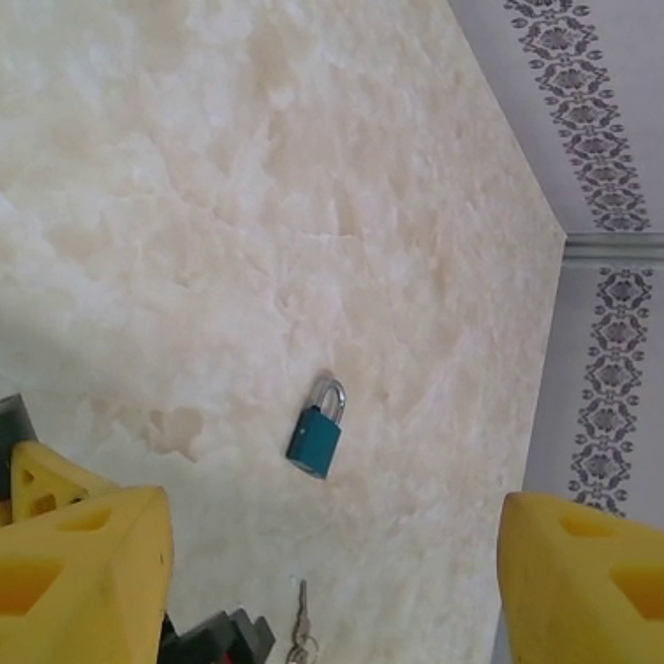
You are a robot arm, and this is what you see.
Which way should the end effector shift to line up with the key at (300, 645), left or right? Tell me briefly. From what I can see, left.
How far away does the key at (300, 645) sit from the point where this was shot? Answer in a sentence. I'd estimate 455mm.
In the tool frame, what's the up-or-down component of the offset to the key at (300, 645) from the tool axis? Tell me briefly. 349mm down relative to the gripper axis.
